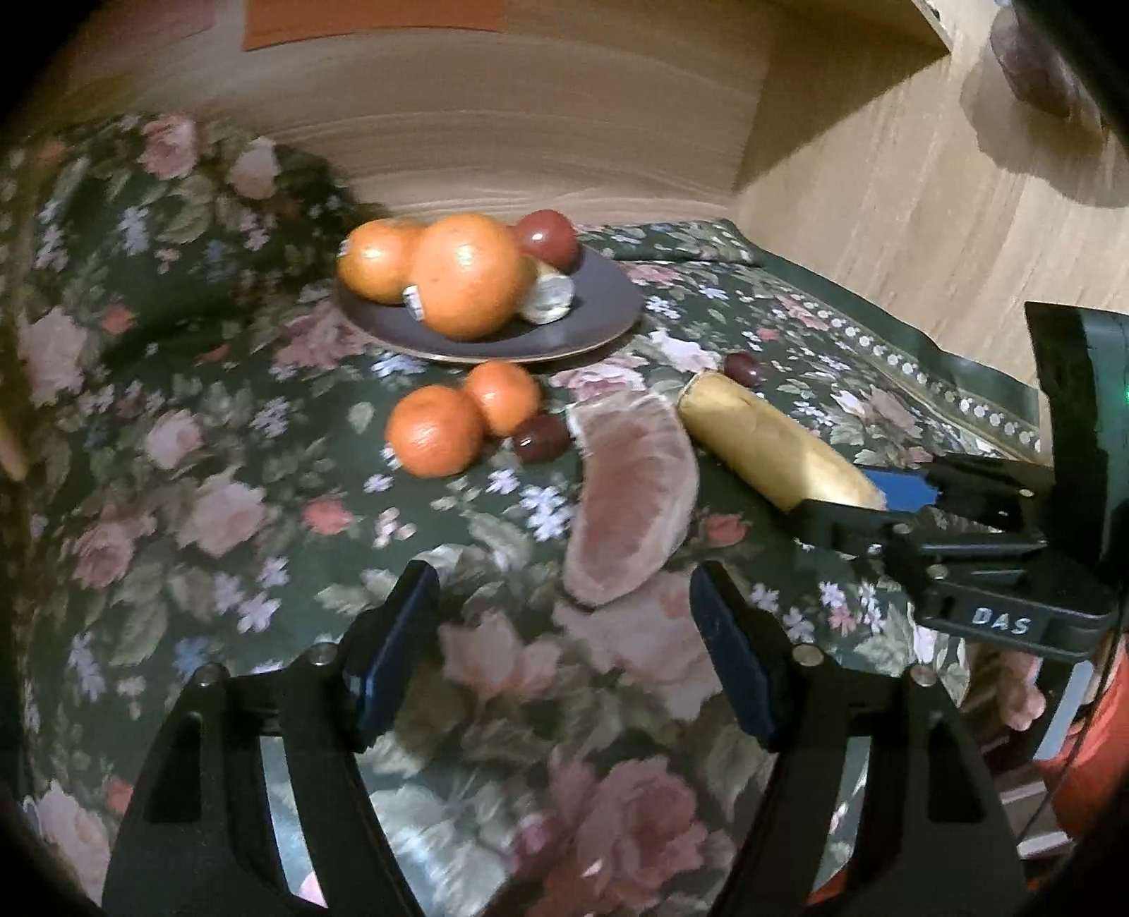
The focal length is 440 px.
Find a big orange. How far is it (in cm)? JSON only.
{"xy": [432, 431], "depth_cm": 15.2}
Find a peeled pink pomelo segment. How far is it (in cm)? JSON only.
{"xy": [641, 466], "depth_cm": 15.9}
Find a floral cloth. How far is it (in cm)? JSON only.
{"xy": [217, 498], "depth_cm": 13.7}
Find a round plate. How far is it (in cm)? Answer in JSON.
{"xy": [605, 310], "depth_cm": 25.9}
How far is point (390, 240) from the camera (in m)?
0.211
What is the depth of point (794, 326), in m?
0.330
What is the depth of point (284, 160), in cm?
19.2
